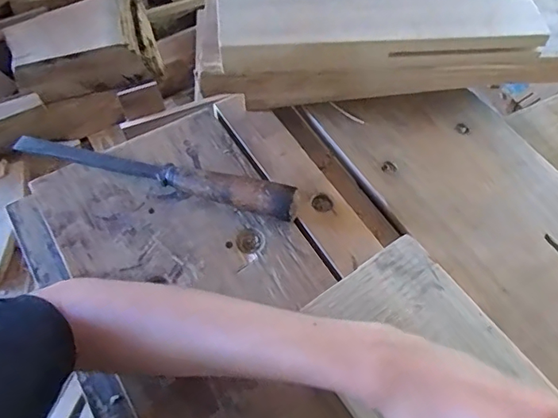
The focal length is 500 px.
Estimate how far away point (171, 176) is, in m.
0.491
